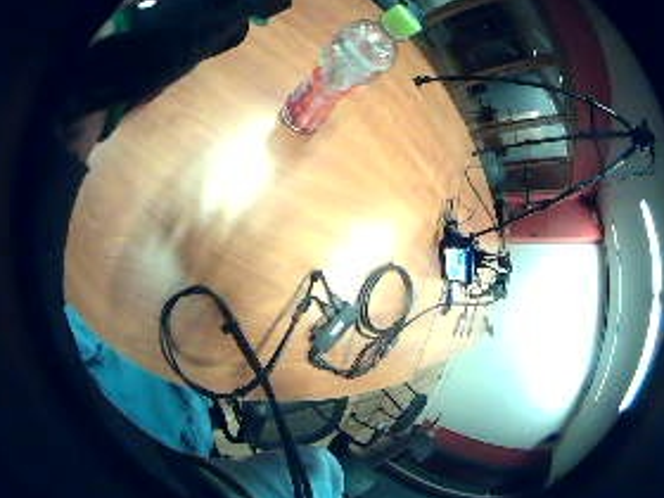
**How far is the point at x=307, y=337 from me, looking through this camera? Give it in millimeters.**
276

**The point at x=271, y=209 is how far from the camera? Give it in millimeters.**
226

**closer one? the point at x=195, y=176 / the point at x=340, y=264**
point at x=195, y=176

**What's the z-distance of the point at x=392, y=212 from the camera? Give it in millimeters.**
344

